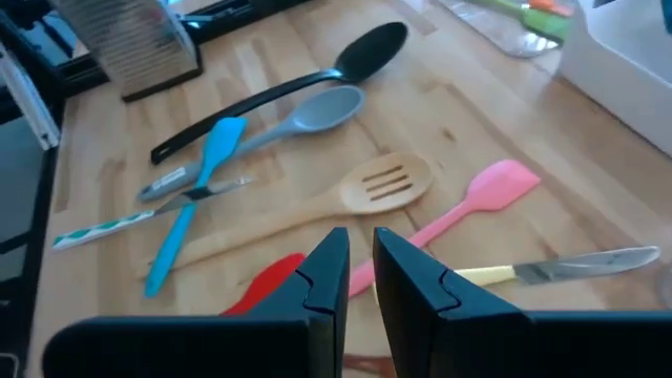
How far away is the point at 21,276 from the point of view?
1.157 feet

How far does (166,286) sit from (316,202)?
0.16 m

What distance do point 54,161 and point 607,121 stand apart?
653 millimetres

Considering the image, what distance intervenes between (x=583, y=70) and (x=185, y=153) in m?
0.44

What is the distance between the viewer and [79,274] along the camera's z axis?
0.34 m

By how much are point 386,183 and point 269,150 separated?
0.14 metres

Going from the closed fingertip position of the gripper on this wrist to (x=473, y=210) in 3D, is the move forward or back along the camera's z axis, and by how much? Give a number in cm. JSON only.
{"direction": "forward", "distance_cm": 19.1}

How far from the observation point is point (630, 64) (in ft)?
0.95

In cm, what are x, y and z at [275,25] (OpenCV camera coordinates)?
(-9.2, -25.6, 54.0)

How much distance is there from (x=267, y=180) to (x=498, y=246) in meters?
0.23

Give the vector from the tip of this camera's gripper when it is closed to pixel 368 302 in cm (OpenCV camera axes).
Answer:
(1.7, 7.5, 16.6)

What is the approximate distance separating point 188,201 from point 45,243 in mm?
181

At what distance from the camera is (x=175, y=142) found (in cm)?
40.7

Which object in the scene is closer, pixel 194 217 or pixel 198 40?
pixel 194 217

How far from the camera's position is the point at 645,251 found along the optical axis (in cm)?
25.7

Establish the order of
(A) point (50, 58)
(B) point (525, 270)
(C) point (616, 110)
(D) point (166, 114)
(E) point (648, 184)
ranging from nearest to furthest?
(B) point (525, 270)
(E) point (648, 184)
(C) point (616, 110)
(D) point (166, 114)
(A) point (50, 58)

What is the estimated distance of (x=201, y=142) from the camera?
41.8 centimetres

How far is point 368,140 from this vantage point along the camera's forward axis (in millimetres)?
371

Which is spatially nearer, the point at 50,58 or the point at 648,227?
the point at 648,227

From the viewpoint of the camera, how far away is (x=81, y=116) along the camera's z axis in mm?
500

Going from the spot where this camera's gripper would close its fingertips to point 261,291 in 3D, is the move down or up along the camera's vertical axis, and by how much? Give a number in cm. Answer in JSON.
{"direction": "down", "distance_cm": 7.1}

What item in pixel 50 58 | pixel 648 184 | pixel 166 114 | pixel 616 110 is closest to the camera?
pixel 648 184

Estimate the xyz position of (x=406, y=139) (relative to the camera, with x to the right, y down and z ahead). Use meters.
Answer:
(0.078, -0.051, 0.363)

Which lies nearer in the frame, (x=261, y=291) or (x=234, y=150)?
(x=261, y=291)

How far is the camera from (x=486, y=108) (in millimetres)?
366

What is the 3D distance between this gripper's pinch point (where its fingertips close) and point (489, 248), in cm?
21.2

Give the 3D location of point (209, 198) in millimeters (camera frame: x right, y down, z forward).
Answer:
(-133, 13, 366)
